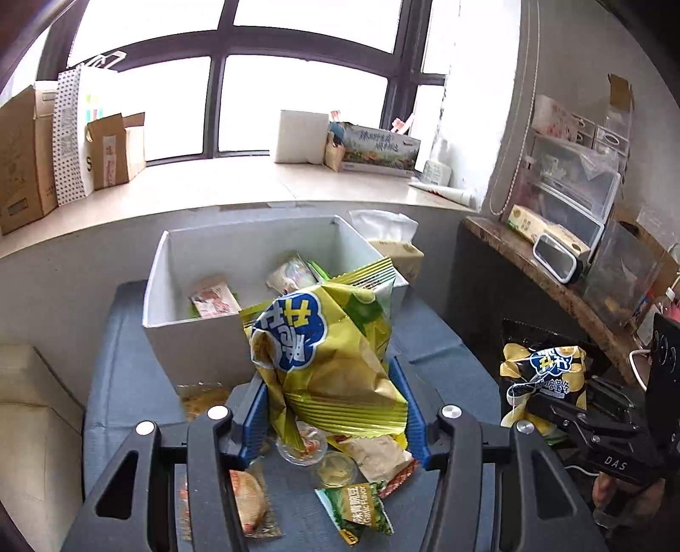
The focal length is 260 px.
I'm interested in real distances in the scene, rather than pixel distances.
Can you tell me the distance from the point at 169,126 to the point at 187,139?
3.68 inches

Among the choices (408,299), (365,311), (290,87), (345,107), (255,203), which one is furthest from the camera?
(345,107)

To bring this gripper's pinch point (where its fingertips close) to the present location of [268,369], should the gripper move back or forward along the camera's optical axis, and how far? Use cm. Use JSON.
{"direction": "back", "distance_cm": 2.9}

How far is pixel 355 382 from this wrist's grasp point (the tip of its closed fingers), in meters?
0.037

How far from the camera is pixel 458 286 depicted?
2.769 feet

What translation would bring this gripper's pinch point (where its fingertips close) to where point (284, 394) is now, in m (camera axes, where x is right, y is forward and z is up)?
(-0.021, -0.028, -0.007)

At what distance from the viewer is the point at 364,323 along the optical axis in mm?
117

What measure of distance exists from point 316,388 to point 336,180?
0.619 meters

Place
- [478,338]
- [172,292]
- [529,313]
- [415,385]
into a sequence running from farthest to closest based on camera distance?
1. [478,338]
2. [529,313]
3. [172,292]
4. [415,385]

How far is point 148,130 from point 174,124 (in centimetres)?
10.0

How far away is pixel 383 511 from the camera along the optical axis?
6.87 inches

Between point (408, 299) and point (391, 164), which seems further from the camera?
point (391, 164)

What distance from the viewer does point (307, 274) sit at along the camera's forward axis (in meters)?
0.383

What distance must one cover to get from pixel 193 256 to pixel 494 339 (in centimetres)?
151.7

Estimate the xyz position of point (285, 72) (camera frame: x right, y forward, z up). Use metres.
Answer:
(-0.182, 0.681, 0.807)

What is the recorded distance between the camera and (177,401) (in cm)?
24.8

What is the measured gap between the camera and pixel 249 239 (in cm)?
39.0

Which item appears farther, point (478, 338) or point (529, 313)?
point (478, 338)

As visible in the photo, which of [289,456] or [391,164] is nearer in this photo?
[289,456]

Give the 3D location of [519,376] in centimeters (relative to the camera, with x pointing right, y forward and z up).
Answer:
(14.7, 16.5, -6.6)

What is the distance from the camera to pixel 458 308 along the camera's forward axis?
93.9cm

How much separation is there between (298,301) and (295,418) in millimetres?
51

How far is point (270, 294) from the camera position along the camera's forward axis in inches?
16.51

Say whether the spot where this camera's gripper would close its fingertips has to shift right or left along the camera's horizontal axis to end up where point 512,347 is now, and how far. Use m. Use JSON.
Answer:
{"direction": "right", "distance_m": 0.150}

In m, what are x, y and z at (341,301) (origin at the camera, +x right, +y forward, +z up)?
(0.003, 0.115, -0.003)

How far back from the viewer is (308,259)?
1.496 ft

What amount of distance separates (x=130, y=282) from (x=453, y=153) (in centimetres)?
94.9
